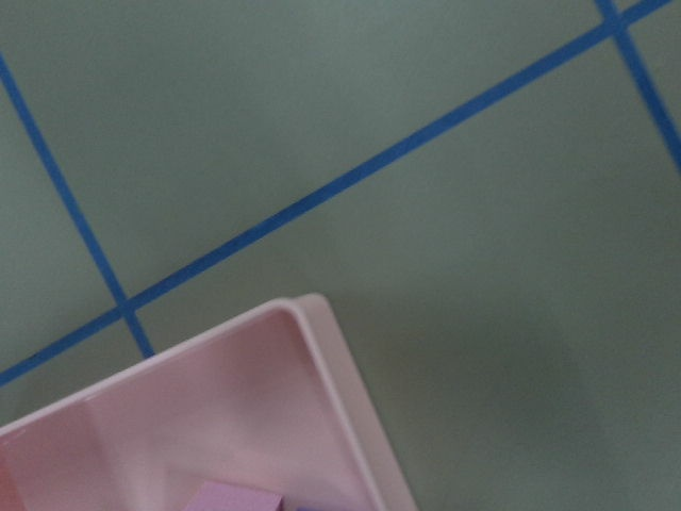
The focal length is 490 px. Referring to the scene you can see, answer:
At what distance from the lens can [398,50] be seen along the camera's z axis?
1.111ft

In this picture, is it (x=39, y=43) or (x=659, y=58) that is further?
(x=39, y=43)

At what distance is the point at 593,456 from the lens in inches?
13.28

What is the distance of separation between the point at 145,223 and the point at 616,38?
35.3 cm

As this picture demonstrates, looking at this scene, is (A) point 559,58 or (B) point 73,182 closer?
(A) point 559,58

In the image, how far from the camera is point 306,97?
350 mm

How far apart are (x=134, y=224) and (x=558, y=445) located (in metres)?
0.348

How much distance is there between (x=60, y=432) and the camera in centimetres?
39.4

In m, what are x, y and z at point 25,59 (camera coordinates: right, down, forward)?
(-0.246, -0.152, 0.381)

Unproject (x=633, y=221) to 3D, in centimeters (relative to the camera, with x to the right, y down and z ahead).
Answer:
(19.3, -2.1, 32.3)

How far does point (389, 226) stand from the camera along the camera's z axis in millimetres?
347

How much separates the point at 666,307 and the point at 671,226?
5.4cm

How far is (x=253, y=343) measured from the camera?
1.200 feet

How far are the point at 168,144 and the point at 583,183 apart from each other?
296 mm

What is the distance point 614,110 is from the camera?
32.1 centimetres

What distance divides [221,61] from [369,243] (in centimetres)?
17.1

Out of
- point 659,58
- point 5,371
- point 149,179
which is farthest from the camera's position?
point 5,371

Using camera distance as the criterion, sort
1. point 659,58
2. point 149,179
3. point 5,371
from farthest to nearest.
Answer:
point 5,371
point 149,179
point 659,58

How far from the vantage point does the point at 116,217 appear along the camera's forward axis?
1.240ft

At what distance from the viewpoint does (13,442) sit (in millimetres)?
401

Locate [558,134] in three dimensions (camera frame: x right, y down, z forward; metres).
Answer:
(0.145, -0.079, 0.327)

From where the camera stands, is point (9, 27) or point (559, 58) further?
point (9, 27)

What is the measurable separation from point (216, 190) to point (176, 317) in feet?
0.336
